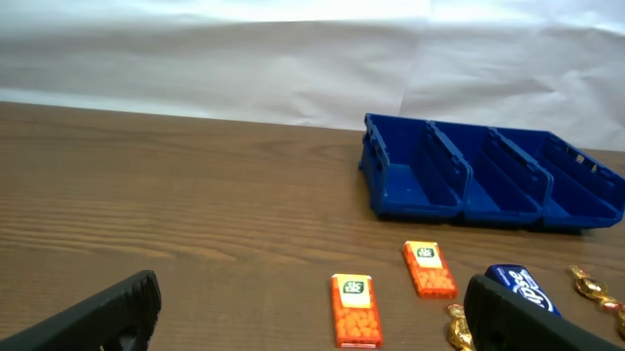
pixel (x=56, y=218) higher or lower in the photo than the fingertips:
Higher
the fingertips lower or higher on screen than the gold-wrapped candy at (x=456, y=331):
Higher
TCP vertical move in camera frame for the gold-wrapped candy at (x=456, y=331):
Down
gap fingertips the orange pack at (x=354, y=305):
19.8 centimetres
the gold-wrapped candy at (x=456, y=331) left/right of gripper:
Right
